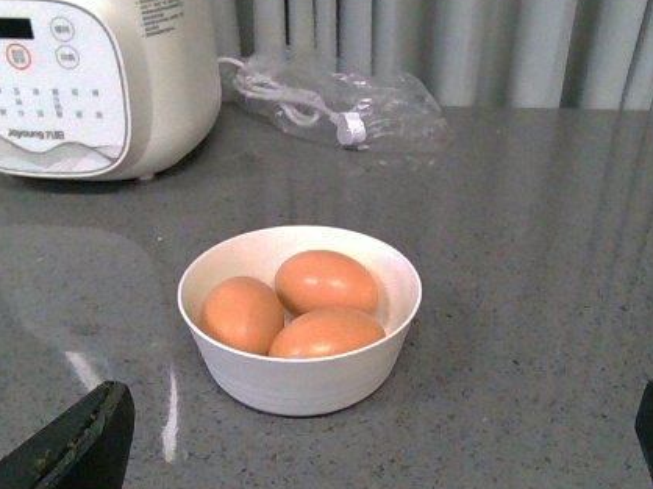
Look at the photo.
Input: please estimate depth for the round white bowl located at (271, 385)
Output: 0.272 metres.
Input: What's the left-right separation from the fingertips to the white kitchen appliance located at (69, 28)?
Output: Left: 0.183 metres.
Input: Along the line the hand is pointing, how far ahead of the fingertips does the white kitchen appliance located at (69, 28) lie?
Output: 0.370 metres.
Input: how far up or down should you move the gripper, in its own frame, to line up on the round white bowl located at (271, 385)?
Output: Down: 0.114 metres.
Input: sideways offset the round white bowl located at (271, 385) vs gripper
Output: Left: 0.031 metres.
